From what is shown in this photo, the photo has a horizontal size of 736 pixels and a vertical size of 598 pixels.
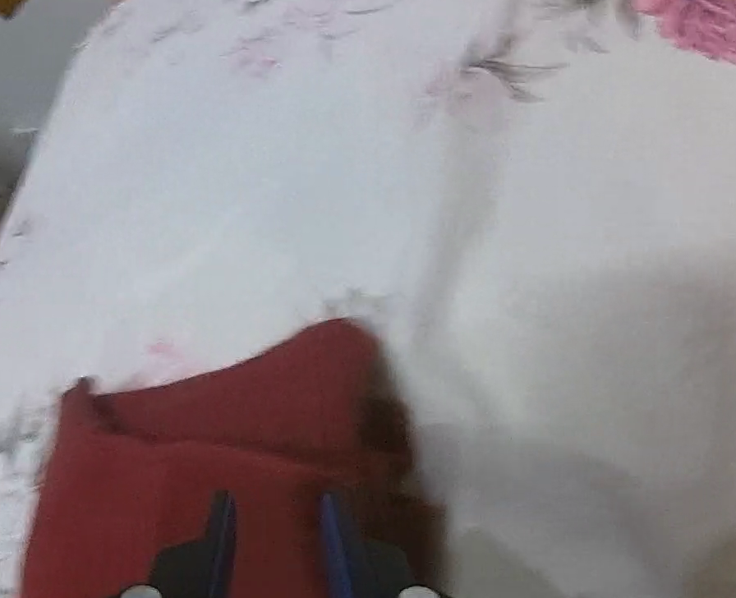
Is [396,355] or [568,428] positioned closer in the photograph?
[568,428]

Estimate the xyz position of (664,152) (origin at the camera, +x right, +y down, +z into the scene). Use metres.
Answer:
(0.153, -0.080, 0.218)

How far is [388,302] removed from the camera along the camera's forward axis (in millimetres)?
263

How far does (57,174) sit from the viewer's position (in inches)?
29.92

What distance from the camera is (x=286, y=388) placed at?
25.0cm

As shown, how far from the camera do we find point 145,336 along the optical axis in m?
0.372

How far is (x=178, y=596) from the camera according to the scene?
0.070 meters

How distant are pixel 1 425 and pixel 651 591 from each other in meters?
0.605

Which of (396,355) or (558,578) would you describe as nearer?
(558,578)

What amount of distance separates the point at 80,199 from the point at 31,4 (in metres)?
1.662

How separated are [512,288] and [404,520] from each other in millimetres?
114

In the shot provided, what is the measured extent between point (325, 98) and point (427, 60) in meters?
0.102

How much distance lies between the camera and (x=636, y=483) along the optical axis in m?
0.160

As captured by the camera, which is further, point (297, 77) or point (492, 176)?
point (297, 77)

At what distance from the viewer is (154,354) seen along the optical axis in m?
0.350

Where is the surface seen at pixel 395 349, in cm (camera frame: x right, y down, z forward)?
(1.4, 2.4, 24.6)

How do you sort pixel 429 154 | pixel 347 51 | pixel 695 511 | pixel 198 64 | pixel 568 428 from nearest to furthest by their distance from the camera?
pixel 695 511, pixel 568 428, pixel 429 154, pixel 347 51, pixel 198 64

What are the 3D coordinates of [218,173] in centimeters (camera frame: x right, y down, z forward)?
(-13.6, -12.2, 45.4)

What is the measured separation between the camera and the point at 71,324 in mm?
456

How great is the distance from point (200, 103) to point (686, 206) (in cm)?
54.0

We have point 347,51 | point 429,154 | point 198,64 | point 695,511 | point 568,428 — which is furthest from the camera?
point 198,64

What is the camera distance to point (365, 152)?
1.131ft

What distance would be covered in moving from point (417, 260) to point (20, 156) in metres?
2.706
